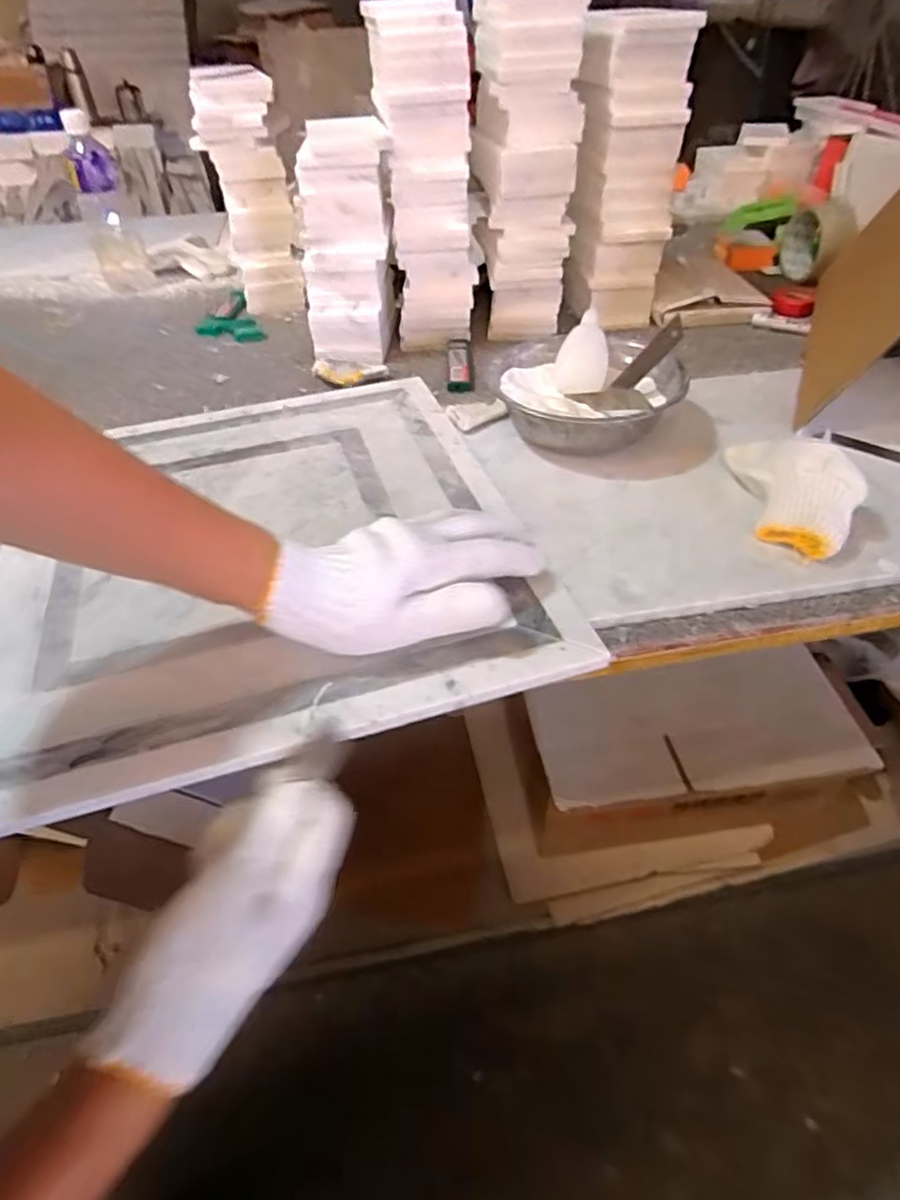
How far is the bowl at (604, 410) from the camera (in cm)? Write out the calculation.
Endpoints: (505, 408), (689, 375)
Actual size ~ 16.1 cm
Size in pixels = sqrt((689 - 505)**2 + (408 - 375)**2) = 187 px
Focal length ~ 640 px
Depth = focal length * actual size / size in pixels = 640 * 16.1 / 187 = 55.1 cm
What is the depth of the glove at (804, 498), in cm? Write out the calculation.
Endpoints: (732, 475), (863, 475)
Actual size ~ 9.4 cm
Size in pixels = 863 - 732 = 131 px
Depth = focal length * actual size / size in pixels = 640 * 9.4 / 131 = 45.9 cm
